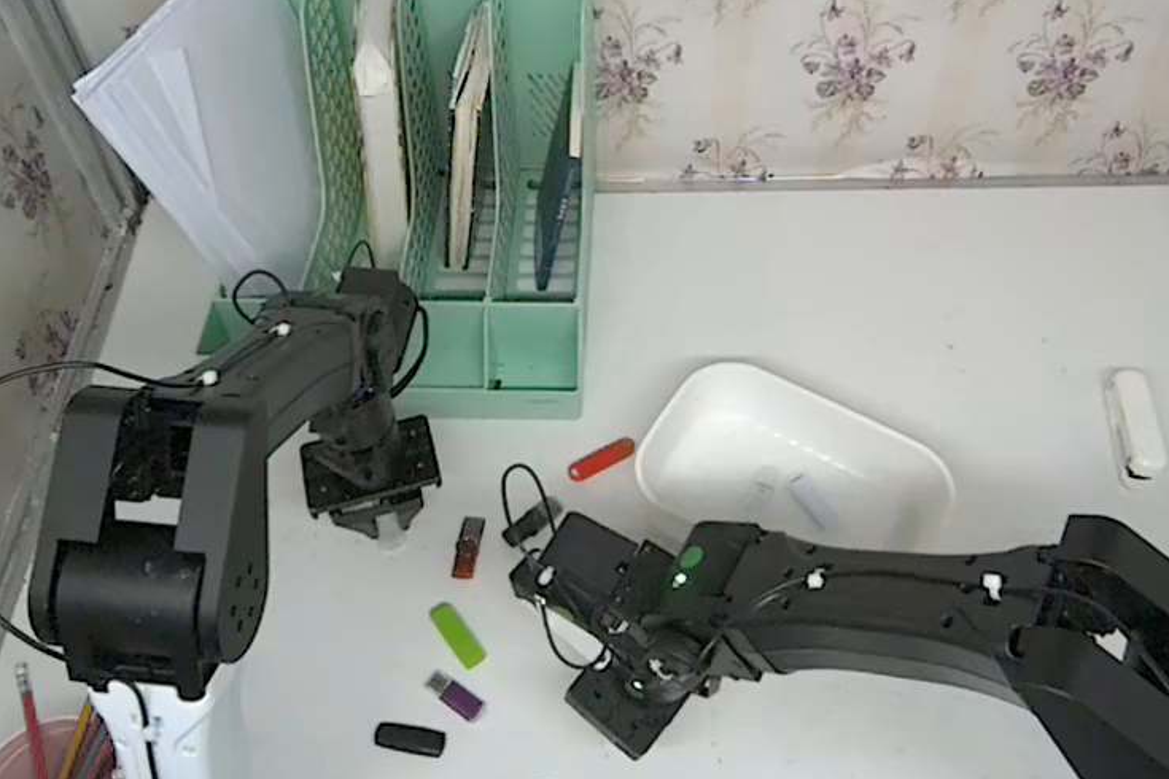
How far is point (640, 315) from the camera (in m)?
1.132
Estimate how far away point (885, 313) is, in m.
1.139
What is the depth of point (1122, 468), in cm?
100.8
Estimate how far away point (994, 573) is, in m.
0.522
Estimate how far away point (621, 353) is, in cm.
110.2
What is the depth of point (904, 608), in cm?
55.0
